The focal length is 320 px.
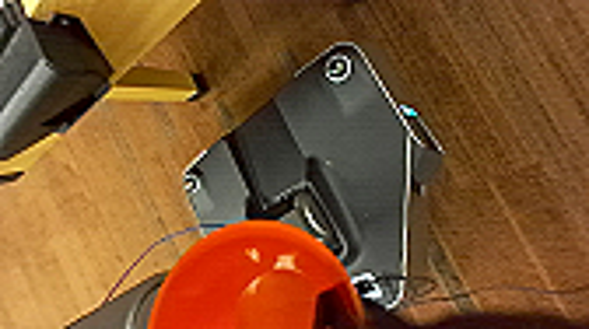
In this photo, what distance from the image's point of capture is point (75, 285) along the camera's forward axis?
2.004m

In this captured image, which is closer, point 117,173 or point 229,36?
point 229,36

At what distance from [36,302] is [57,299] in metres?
0.339

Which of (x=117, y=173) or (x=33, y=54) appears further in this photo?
(x=117, y=173)

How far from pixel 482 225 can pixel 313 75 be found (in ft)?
1.913

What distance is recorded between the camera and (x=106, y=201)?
1656 mm

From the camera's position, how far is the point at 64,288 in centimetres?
208.5

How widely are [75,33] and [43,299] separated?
273.3cm

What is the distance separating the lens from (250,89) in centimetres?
110.0

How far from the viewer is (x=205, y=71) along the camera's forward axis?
1184mm

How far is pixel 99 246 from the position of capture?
5.827ft

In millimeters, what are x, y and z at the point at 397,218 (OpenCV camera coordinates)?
(204, 107, 621)

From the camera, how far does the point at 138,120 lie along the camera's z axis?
4.635 feet

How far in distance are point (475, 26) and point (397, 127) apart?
0.387 metres

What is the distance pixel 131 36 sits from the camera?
374 millimetres

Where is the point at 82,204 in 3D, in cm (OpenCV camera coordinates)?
(-119.1, 22.8, 178.5)

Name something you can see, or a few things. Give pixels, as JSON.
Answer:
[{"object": "orange bowl", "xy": [254, 281]}]

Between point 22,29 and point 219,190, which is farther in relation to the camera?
point 219,190
